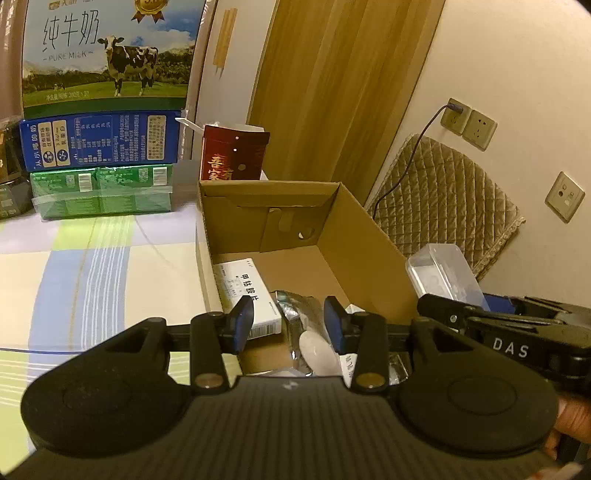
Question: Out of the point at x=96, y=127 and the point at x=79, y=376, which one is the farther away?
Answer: point at x=96, y=127

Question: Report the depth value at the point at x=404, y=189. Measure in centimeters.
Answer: 75.7

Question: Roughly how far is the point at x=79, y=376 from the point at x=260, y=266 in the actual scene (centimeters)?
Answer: 37.2

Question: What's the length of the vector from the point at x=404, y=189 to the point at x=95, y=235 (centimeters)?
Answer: 77.3

